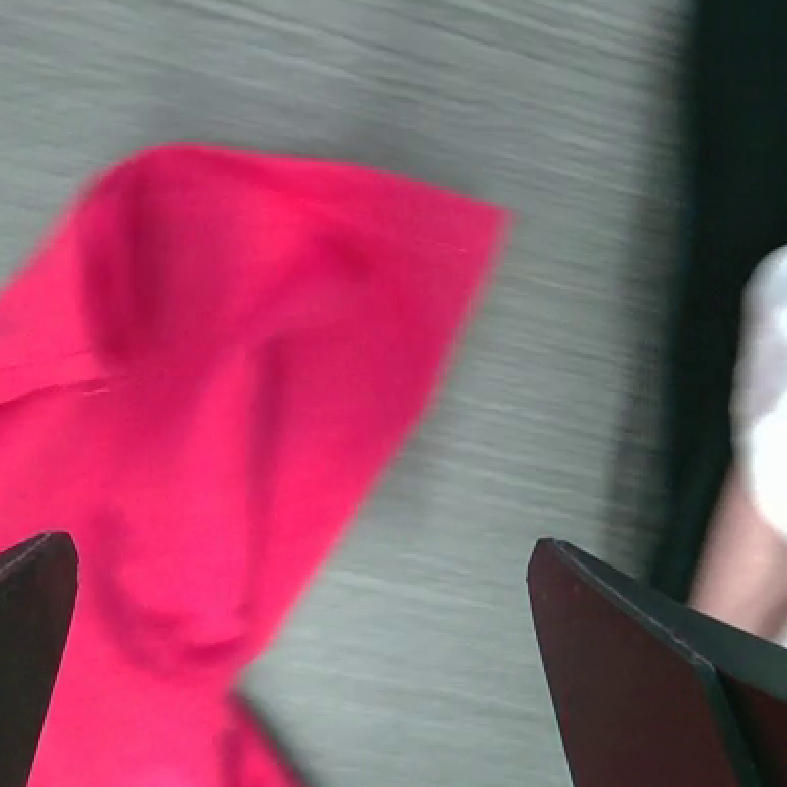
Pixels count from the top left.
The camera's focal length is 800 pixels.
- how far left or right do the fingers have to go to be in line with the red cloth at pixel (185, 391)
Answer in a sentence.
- The side-to-side move that centers the gripper on the red cloth is 33 mm to the left.
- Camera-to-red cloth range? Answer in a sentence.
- The red cloth appears at a camera distance of 218 mm.
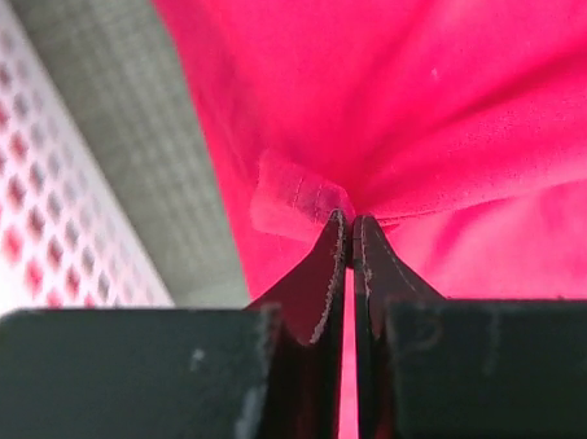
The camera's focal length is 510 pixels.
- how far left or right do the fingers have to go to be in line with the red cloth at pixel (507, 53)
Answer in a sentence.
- The side-to-side move that centers the gripper on the red cloth is 55 mm to the right.
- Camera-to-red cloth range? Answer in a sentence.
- The red cloth appears at a camera distance of 183 mm.
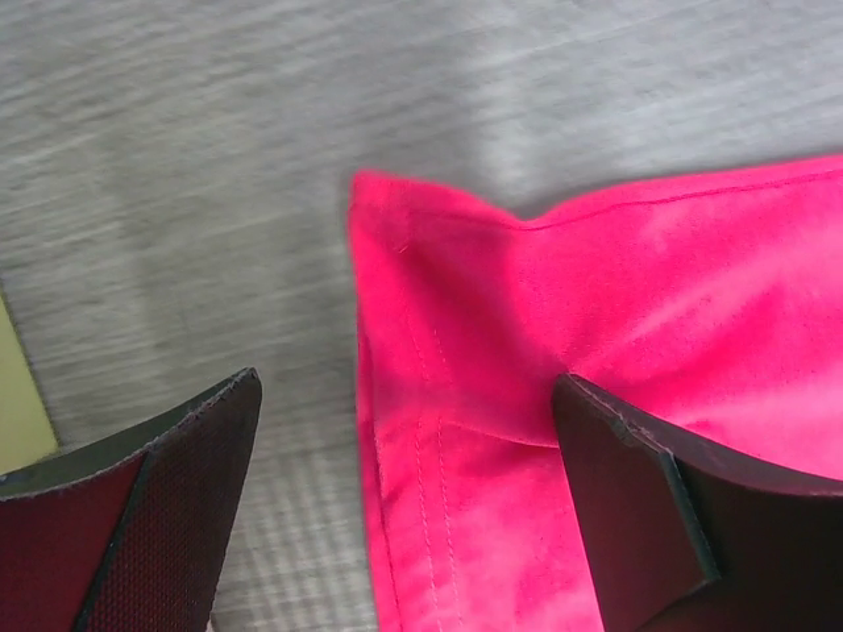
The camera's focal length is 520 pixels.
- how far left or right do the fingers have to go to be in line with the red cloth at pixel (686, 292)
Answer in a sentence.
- The side-to-side move that centers the gripper on the red cloth at pixel (686, 292) is 77 mm to the right.
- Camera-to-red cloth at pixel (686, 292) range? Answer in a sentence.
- The red cloth at pixel (686, 292) appears at a camera distance of 143 mm.
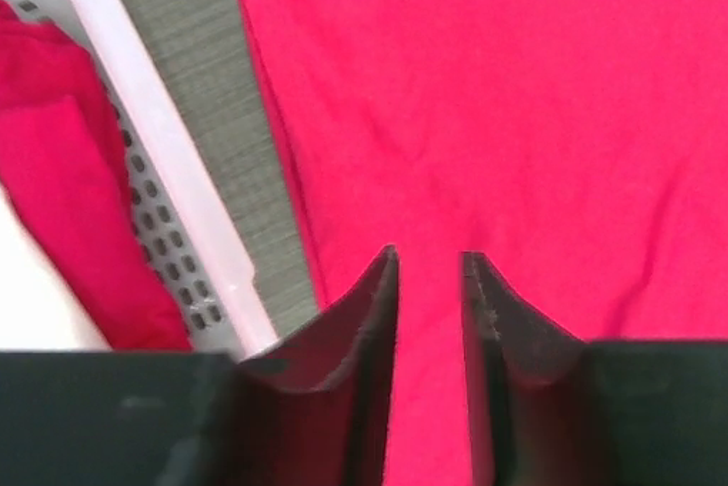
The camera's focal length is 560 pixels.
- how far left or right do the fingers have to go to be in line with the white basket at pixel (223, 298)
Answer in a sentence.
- The side-to-side move that centers the gripper on the white basket is 85 mm to the left.
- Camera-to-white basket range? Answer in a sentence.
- The white basket appears at a camera distance of 223 mm.
